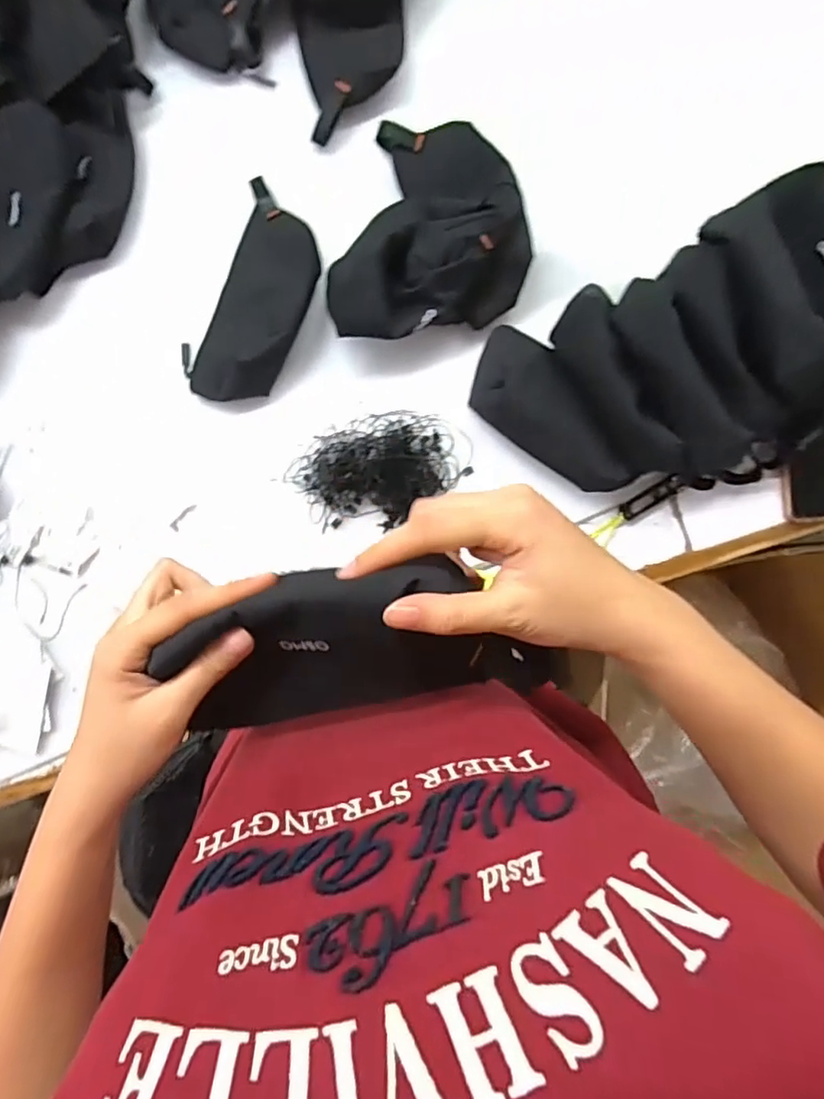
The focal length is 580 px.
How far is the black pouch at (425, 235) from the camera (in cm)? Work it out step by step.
Opposite edges: (388, 121), (388, 340)
Actual span: about 20.4 cm
Span in the image = 340 - 121 = 219 px
Distance = focal length * actual span / span in the image = 580 * 20.4 / 219 = 54.0 cm
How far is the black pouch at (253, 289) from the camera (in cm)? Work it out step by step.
Opposite edges: (268, 188), (199, 397)
Actual span: about 21.5 cm
Span in the image = sqrt((268 - 199)^2 + (397 - 188)^2) = 220 px
Distance = focal length * actual span / span in the image = 580 * 21.5 / 220 = 56.7 cm
